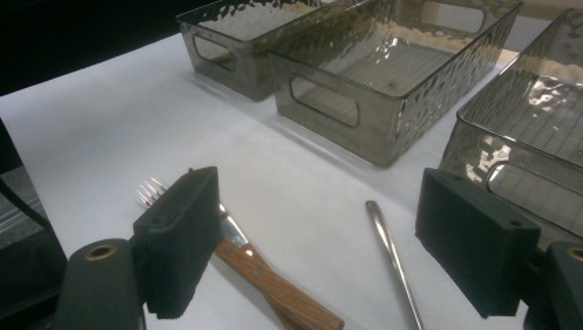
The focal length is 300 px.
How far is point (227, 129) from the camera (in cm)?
33.6
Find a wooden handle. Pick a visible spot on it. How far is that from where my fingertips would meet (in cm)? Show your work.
Where the fingertips would meet: at (314, 182), depth: about 11.2 cm
Wooden handle: at (303, 308), depth: about 17.2 cm
Forward = object depth - fingertip depth = 17.2 - 11.2 = 6.0 cm
Right of the fingertips: about -0.2 cm
Down from the fingertips: about 7.6 cm
Total distance = sqrt(forward^2 + right^2 + down^2) = sqrt(6.0^2 + (-0.2)^2 + 7.6^2) = 9.7 cm
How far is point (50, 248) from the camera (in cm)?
26.2
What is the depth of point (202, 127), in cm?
34.4
